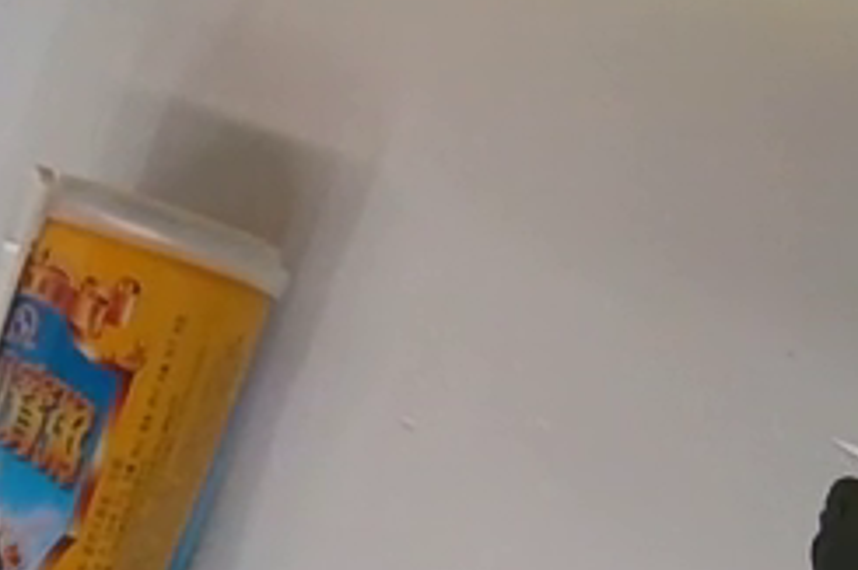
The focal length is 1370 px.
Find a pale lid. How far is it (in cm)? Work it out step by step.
Location: (96, 208)
Edge pixels: (50, 191), (285, 272)
Size in the image = √((285 - 50)² + (272 - 191)²) = 249 px
Real size ≈ 6.0 cm
Distance from the camera = focal length · real size / size in the image = 1370 · 6.0 / 249 = 33.0 cm
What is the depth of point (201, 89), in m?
0.39
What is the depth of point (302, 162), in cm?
38.1
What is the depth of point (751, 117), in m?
0.35
